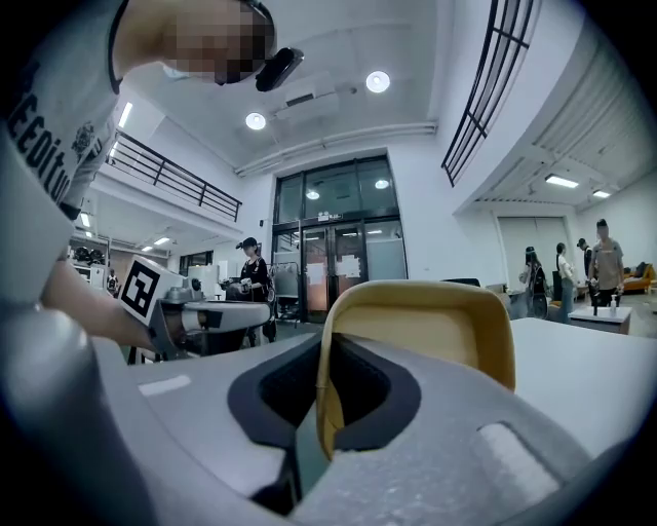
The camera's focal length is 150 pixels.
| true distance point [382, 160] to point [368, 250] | 252.1cm. |
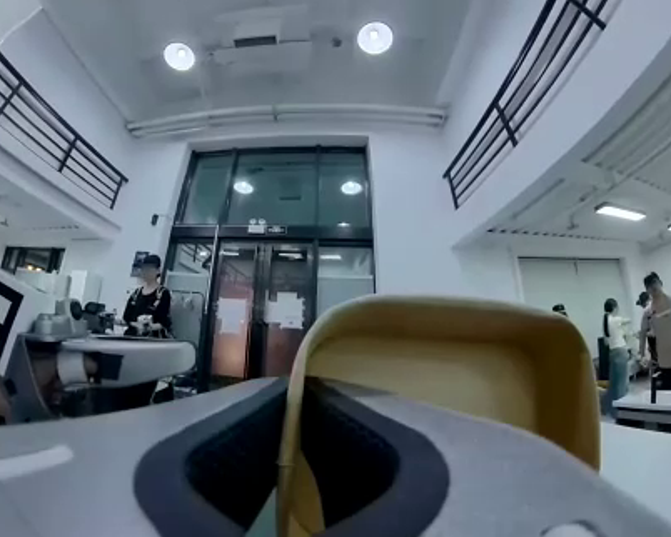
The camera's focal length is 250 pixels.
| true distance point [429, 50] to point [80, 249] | 699.3cm. |
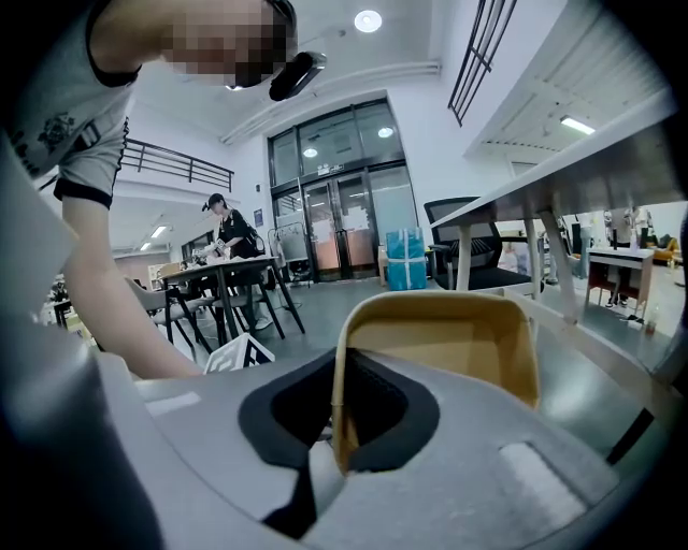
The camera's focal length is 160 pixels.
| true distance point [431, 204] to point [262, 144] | 469.0cm. |
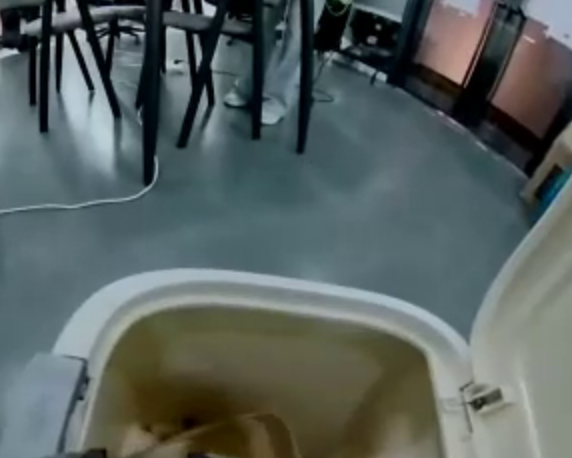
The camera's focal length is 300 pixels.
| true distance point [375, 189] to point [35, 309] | 126.9cm. |
